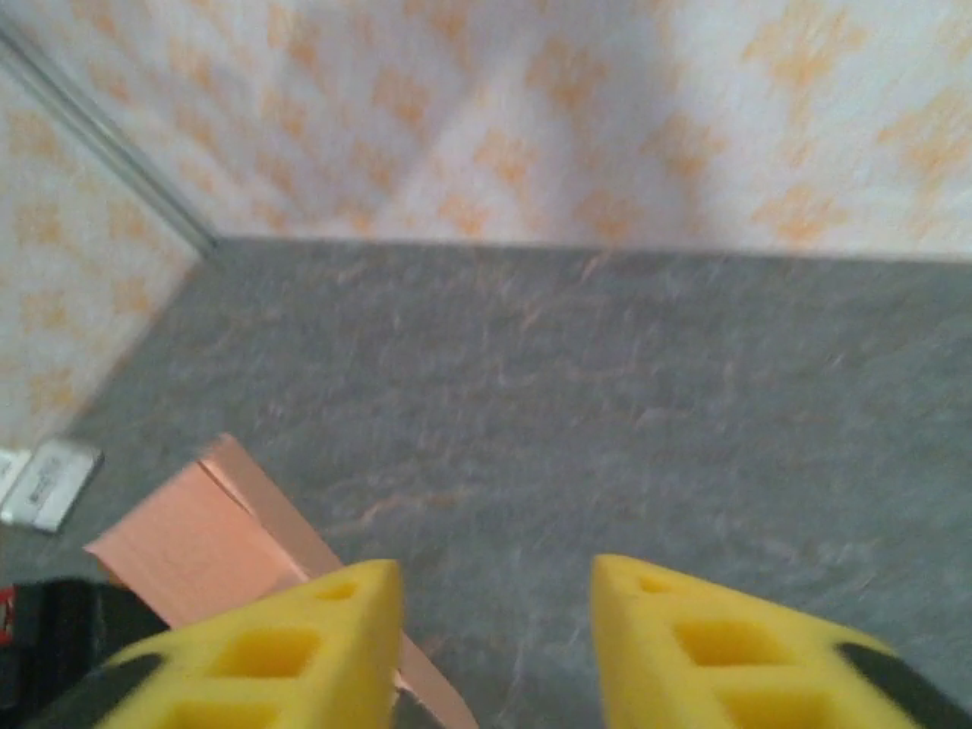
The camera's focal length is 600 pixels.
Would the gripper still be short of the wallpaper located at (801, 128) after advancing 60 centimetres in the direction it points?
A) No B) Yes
A) No
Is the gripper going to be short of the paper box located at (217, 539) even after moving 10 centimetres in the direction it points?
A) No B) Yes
A) No
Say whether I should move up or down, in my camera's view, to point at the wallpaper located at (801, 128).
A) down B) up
B) up
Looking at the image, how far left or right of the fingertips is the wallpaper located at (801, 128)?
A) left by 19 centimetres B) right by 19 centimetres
B) right by 19 centimetres
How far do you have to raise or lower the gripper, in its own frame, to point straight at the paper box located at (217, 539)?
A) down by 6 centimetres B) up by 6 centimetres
A) down by 6 centimetres
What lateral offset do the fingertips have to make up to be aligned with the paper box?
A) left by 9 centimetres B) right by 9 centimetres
A) left by 9 centimetres
